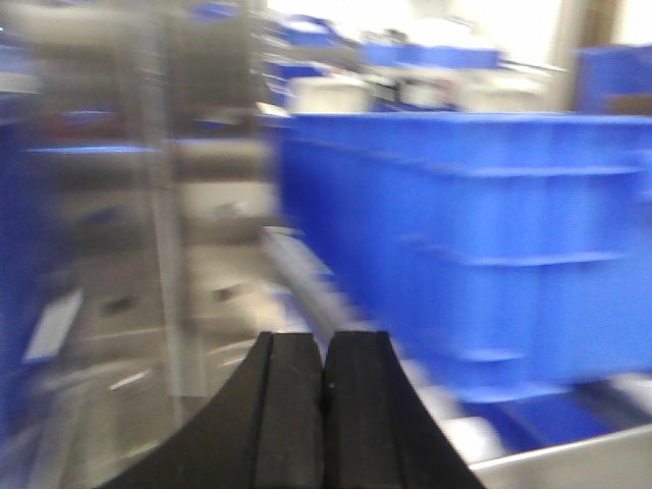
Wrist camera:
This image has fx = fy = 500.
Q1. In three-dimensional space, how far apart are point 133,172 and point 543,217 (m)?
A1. My estimate is 0.22 meters.

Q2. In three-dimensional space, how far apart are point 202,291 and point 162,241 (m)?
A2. My estimate is 0.04 meters.

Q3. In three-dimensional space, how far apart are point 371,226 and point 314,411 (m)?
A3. My estimate is 0.31 meters.

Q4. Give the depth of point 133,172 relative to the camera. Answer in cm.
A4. It's about 26 centimeters away.

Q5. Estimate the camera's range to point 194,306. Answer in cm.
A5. The depth is 29 centimeters.

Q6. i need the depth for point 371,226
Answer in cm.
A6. Around 38 centimeters.

